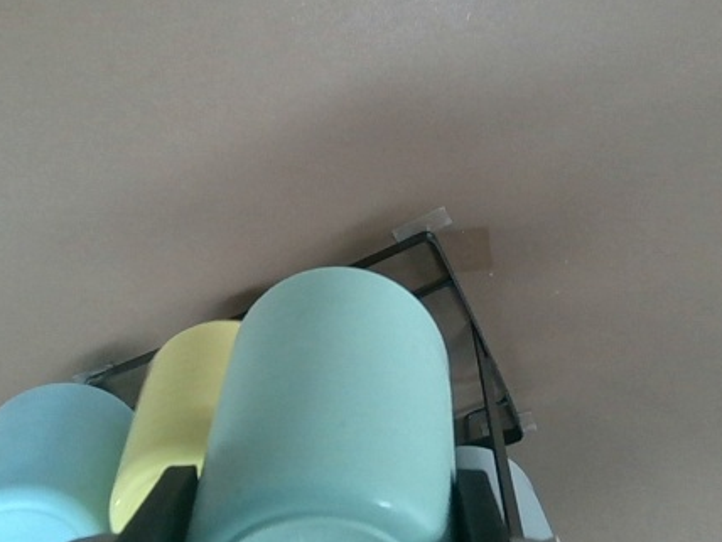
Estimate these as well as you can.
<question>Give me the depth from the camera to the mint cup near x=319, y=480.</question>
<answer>The estimated depth of the mint cup near x=319, y=480 from the camera is 12.5 centimetres.</answer>
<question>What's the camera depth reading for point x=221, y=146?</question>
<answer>Point x=221, y=146 is at a depth of 33.3 centimetres.</answer>
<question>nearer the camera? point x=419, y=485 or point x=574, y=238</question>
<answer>Comparing point x=419, y=485 with point x=574, y=238, the nearer to the camera is point x=419, y=485.</answer>
